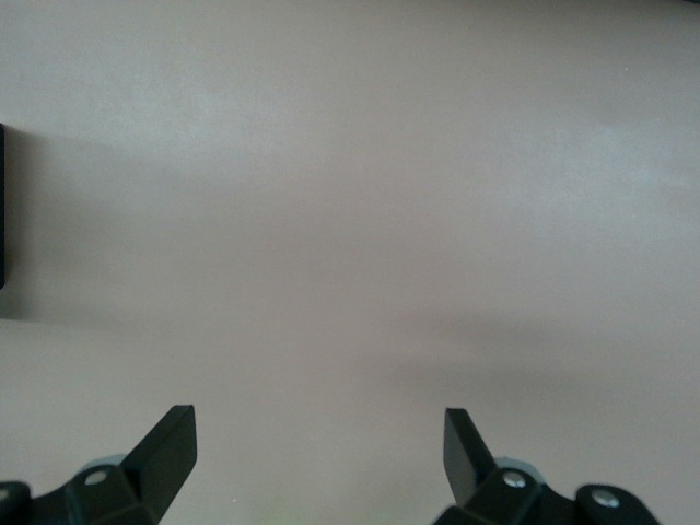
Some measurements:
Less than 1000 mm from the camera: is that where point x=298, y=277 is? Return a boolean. true
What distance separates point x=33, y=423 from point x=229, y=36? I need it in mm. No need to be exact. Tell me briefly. Straight line: 604 mm.
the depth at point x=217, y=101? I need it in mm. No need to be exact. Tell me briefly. That's 541 mm.
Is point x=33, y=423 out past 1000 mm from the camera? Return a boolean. false
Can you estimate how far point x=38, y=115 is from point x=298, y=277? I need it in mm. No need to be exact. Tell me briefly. Roughly 392 mm.
